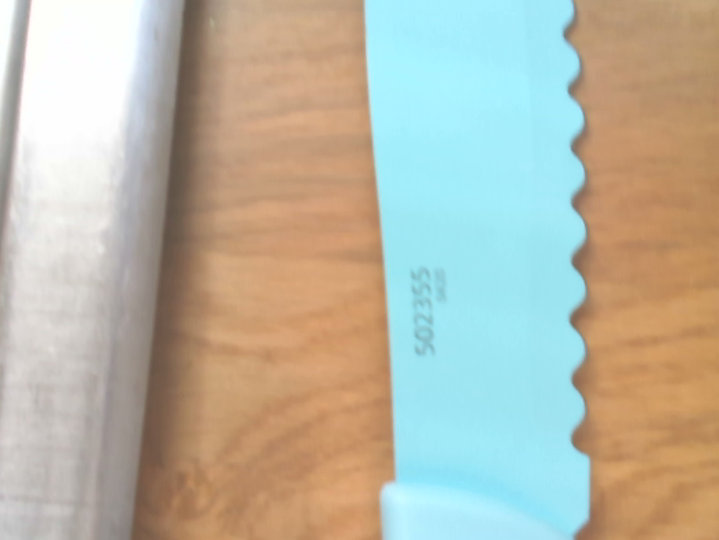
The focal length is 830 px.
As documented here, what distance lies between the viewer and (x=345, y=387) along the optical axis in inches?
5.74

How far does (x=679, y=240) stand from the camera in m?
0.147

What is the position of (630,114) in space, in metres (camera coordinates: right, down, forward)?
(0.048, -0.028, 0.149)

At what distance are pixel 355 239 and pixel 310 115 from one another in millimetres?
24

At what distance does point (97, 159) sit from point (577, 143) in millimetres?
83

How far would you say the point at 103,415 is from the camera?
13.4 cm

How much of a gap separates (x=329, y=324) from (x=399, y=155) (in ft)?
0.106

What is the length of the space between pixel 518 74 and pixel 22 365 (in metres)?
0.097

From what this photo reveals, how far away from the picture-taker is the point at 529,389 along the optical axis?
14.3 centimetres

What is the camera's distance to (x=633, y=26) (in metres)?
0.150

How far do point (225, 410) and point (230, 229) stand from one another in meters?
0.032

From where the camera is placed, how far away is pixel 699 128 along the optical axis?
5.84 inches

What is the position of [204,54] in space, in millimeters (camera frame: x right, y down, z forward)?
(-28, -39, 151)

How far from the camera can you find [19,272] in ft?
0.446

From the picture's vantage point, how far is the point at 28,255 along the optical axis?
136mm

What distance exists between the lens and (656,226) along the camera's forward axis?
14.7 cm

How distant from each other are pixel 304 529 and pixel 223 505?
0.015 meters

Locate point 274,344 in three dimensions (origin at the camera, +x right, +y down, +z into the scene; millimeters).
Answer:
(-15, 13, 147)
